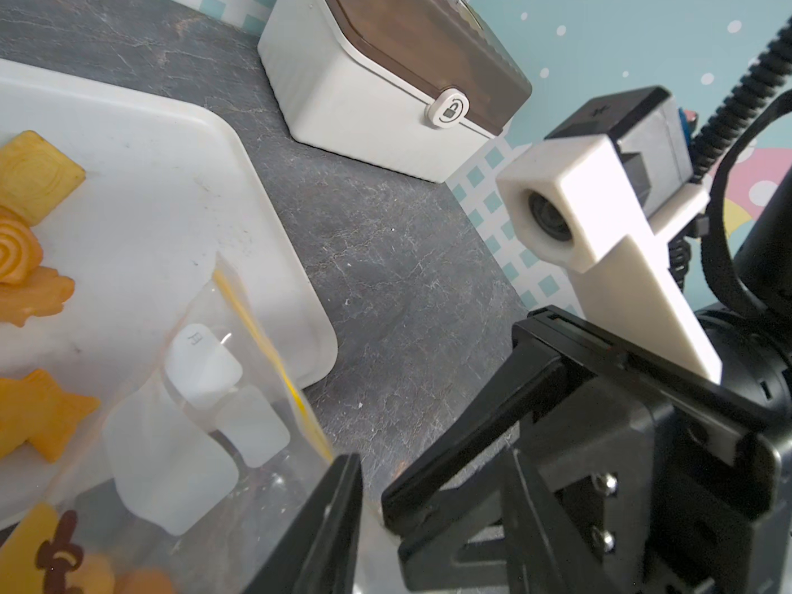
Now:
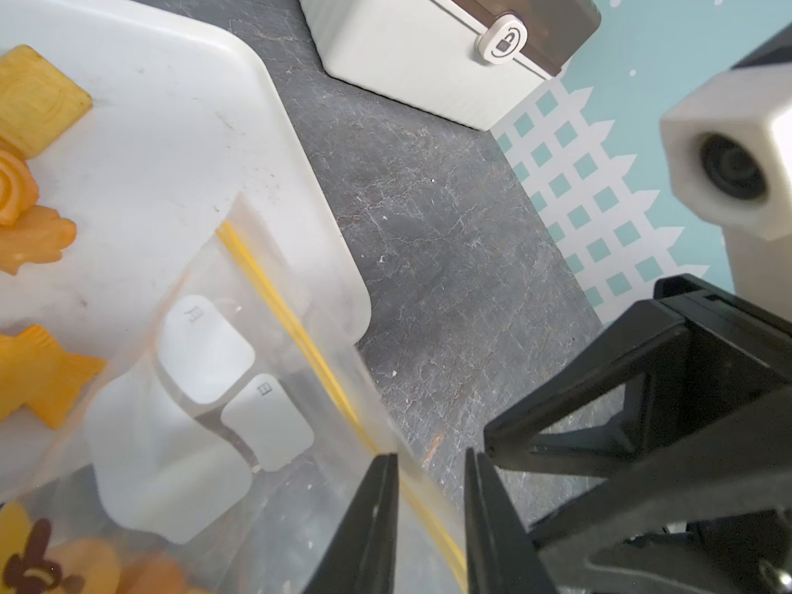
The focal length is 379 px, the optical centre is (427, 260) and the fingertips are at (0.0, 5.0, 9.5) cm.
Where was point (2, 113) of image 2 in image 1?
[10, 189]
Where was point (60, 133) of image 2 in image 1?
[58, 203]
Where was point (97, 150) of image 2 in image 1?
[91, 216]
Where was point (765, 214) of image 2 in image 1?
[574, 253]
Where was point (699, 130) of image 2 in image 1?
[521, 188]
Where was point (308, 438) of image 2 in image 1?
[285, 439]
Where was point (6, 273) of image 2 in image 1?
[14, 325]
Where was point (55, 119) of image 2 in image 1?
[54, 191]
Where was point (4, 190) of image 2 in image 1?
[15, 254]
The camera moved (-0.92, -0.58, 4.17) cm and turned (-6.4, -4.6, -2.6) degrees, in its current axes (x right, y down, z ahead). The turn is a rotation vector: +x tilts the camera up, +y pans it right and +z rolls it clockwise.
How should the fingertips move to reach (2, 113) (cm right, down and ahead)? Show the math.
In image 1: (10, 189)
Lens distortion: small
With the camera's turn undone = (10, 189) rotated by (6.4, 4.6, 2.6) degrees = (66, 134)
Disparity in x = 66 - 2 = 64 px
Pixels from centre = 66 - 427 = -361 px
Depth = (focal length * move right - pixels from centre * move ahead) / disparity = (379 * (-0.92) - (-361) * 4.17) / 64 = (-348.68 - (-1505.37)) / 64 = 1156.69 / 64 = 18.1 cm
Right of the camera ≈ -20.4 cm
Down from the camera ≈ -6.6 cm
Offset = (right, down, depth) - fingertips = (-20.4, -6.6, 18.1) - (0.0, 5.0, 9.5) = (-20.4, -11.6, 8.6) cm
Between the fingers? no
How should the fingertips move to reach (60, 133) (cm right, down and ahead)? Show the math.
In image 1: (58, 203)
Lens distortion: small
With the camera's turn undone = (58, 203) rotated by (6.4, 4.6, 2.6) degrees = (109, 149)
Disparity in x = 109 - 60 = 49 px
Pixels from centre = 109 - 427 = -318 px
Depth = (focal length * move right - pixels from centre * move ahead) / disparity = (379 * (-0.92) - (-318) * 4.17) / 49 = (-348.68 - (-1326.06)) / 49 = 977.38 / 49 = 19.9 cm
Right of the camera ≈ -19.4 cm
Down from the camera ≈ -6.3 cm
Offset = (right, down, depth) - fingertips = (-19.4, -6.3, 19.9) - (0.0, 5.0, 9.5) = (-19.4, -11.3, 10.4) cm
Between the fingers? no
